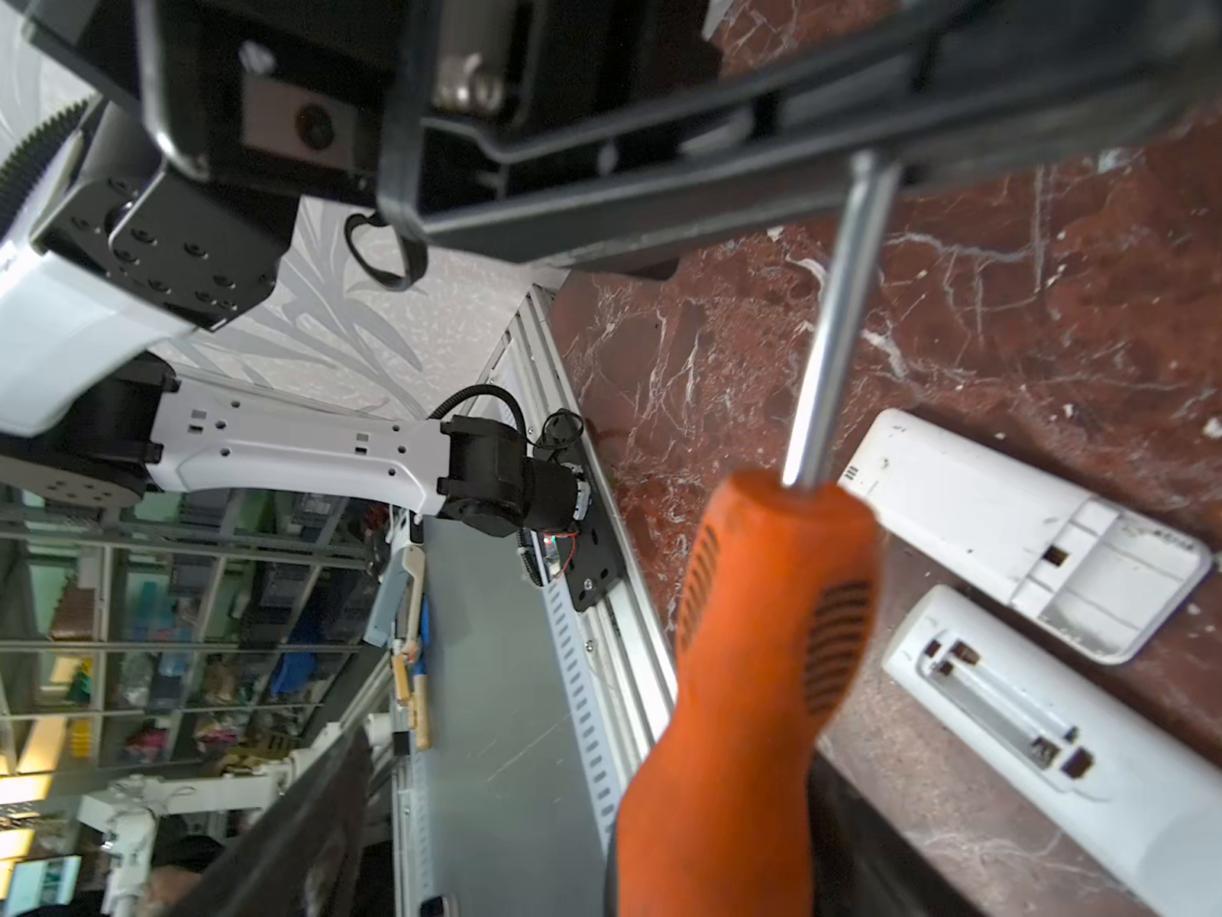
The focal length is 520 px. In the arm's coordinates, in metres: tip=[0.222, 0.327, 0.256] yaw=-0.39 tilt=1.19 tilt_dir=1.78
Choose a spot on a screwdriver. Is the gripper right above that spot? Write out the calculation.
Screwdriver: pixel (758, 724)
Spot straight below the gripper: (996, 720)
Error right in the picture ~ 0.047 m (measured in the arm's xy plane; from this camera angle, the point appears left of the landing spot)
Error up in the picture ~ 0.006 m
Picture right, in the arm's axes = (cos(yaw), sin(yaw)) = (cos(-0.39), sin(-0.39)) = (0.925, -0.380)
Picture up, in the arm's axes = (-sin(yaw), cos(yaw)) = (0.380, 0.925)
Move = error right * picture right + error up * picture up = 0.047 * (0.925, -0.380) + 0.006 * (0.380, 0.925) = (0.046, -0.012) m
Target = tip + move = (0.222, 0.327) + (0.046, -0.012) = (0.268, 0.315) m
Distance to move = sqrt(0.046**2 + (-0.012)**2) = 0.048 m
Lined up (within 0.02 m)? 0.048 >= 0.02, so no
